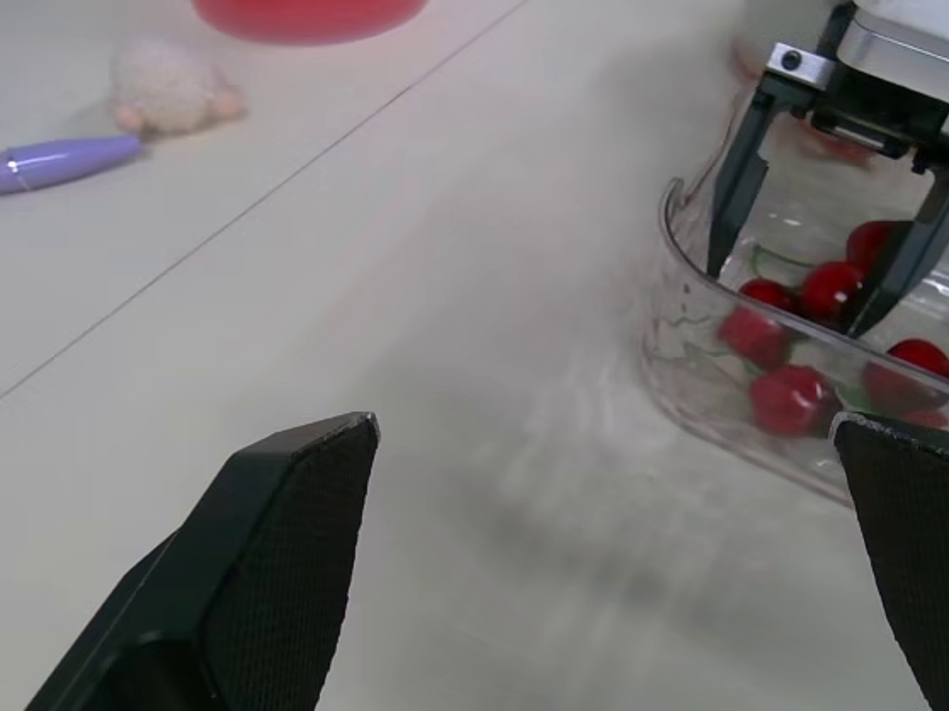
Edge to edge, the cherry seen at column 795, row 402 spans 2.8 cm.
